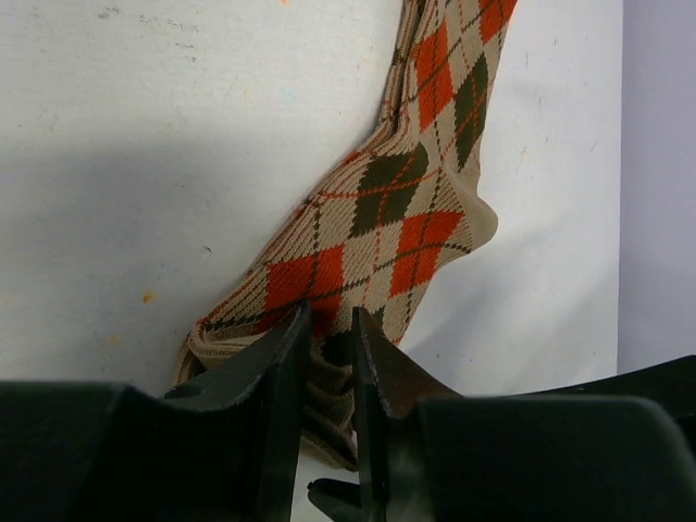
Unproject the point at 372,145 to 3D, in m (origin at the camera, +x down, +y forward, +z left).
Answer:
(-0.048, 0.173, -0.011)

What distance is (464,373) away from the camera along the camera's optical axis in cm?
25.4

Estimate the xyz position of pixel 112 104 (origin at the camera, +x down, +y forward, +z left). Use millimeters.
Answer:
(-40, 107, 60)

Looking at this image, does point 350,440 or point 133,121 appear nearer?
point 133,121

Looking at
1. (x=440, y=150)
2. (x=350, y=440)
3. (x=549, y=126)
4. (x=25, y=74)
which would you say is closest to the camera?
(x=25, y=74)

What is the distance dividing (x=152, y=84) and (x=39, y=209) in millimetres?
44

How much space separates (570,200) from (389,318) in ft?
0.901

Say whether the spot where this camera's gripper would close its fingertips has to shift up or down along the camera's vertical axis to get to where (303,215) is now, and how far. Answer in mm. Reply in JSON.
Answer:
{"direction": "up", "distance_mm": 34}

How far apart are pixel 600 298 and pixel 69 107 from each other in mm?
523

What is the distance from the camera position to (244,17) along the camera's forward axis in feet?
0.435

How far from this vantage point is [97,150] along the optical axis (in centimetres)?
10.6

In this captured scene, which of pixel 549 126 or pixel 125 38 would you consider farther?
pixel 549 126

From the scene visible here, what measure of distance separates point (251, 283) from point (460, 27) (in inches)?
6.47

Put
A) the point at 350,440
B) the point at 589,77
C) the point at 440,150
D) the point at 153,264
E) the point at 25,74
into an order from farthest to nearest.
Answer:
the point at 589,77
the point at 440,150
the point at 350,440
the point at 153,264
the point at 25,74

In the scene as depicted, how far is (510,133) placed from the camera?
0.278m

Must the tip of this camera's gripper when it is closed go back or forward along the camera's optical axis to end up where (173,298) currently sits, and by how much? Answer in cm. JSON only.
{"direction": "back", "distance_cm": 2.7}

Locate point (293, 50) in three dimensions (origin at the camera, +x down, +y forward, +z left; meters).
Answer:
(-0.074, 0.147, 0.019)

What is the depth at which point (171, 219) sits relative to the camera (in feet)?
0.395

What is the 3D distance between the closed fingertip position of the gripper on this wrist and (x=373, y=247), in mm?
36

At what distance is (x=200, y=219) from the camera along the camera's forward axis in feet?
0.416

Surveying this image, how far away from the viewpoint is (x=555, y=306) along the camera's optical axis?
0.364 meters

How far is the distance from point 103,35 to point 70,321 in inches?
2.82

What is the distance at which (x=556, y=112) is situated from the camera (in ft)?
1.106

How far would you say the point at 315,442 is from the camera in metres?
0.150

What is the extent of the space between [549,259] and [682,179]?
0.977ft

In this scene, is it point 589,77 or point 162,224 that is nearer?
point 162,224

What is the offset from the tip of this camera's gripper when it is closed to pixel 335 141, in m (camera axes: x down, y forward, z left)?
(-0.065, 0.015, -0.002)
